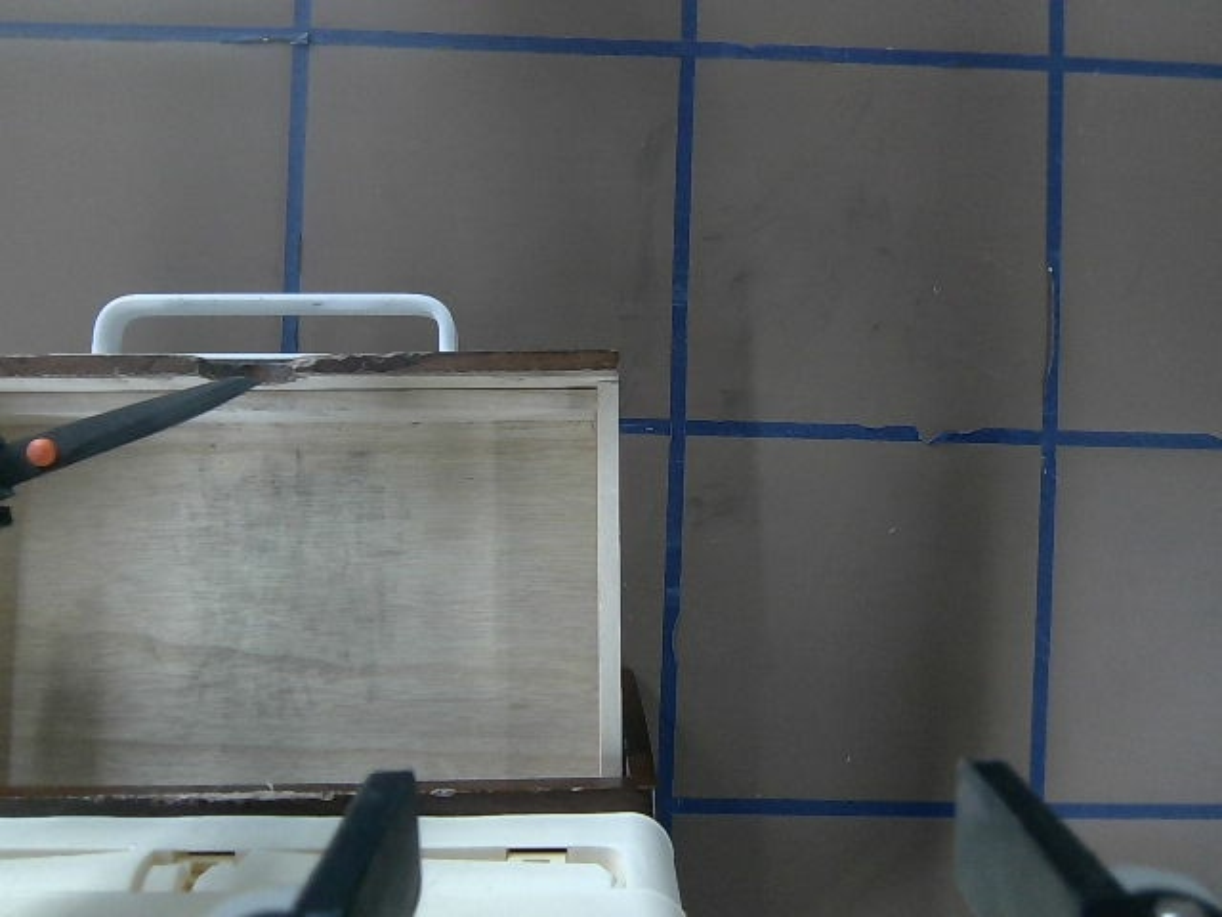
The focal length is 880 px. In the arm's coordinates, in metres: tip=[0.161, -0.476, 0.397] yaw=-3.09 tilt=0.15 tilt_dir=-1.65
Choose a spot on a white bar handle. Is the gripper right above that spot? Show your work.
White bar handle: pixel (134, 306)
Spot straight below the gripper: (626, 583)
Error right in the picture ≈ -0.231 m
Error up in the picture ≈ 0.147 m
Picture right, in the arm's axes = (cos(yaw), sin(yaw)) = (cos(-3.09), sin(-3.09)) = (-0.999, -0.052)
Picture up, in the arm's axes = (-sin(yaw), cos(yaw)) = (0.052, -0.999)
Move = error right × picture right + error up × picture up = -0.231 × (-0.999, -0.052) + 0.147 × (0.052, -0.999) = (0.238, -0.135) m
Target = tip + move = (0.161, -0.476) + (0.238, -0.135) = (0.399, -0.611) m
Length of the move = √(0.238² + (-0.135)²) = 0.274 m
Lined up (within 0.02 m)? 0.274 ≥ 0.02, so no
